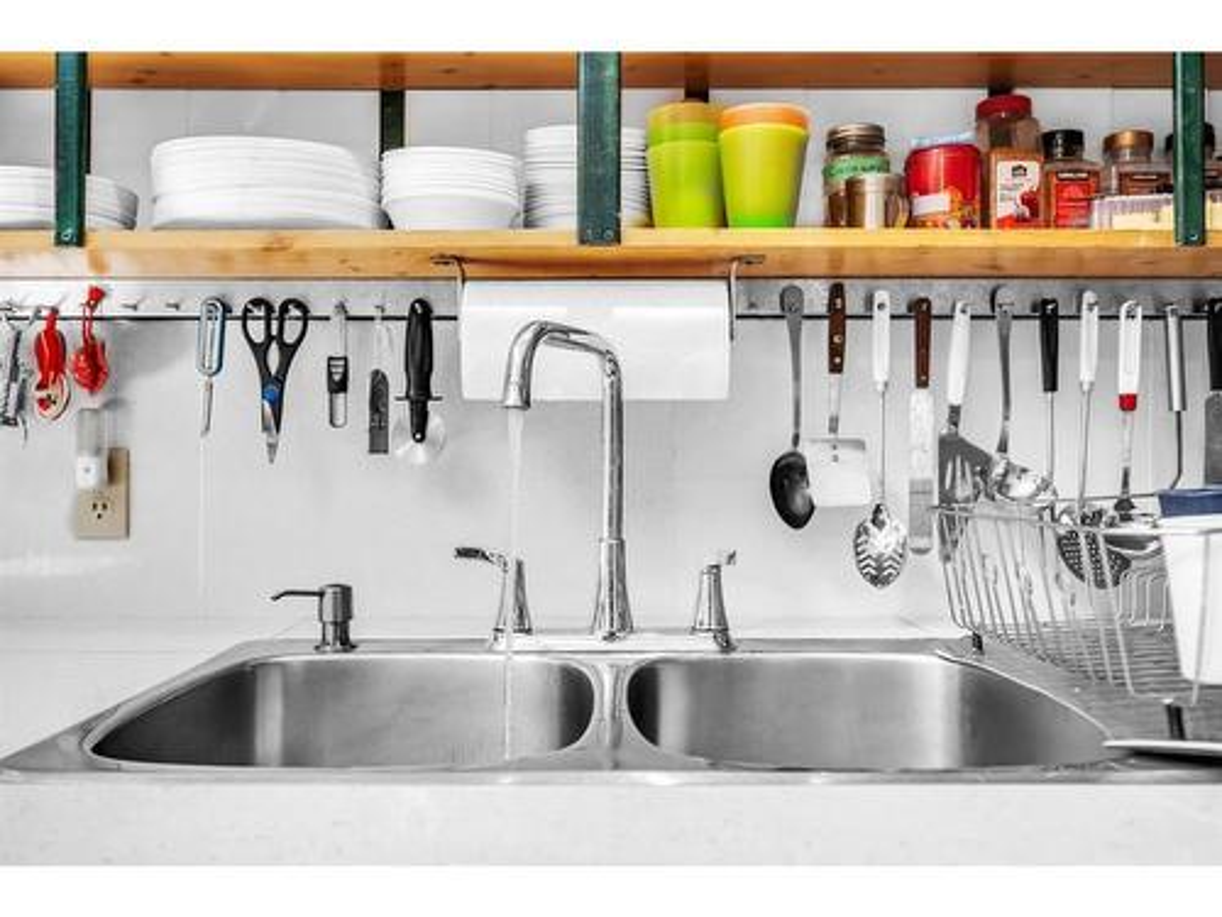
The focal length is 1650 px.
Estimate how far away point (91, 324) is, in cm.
180.8
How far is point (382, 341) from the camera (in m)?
1.815
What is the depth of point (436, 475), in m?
1.830
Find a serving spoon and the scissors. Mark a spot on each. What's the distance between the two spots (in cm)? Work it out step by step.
Serving spoon: pixel (881, 522), depth ≈ 181.4 cm
Scissors: pixel (284, 355), depth ≈ 178.9 cm
Gap across the image ≈ 67.4 cm
Depth gap = 181.4 - 178.9 = 2.5 cm
Straight-line distance = √(gap across the image² + depth gap²) = √(67.4² + 2.5²) = 67.4 cm
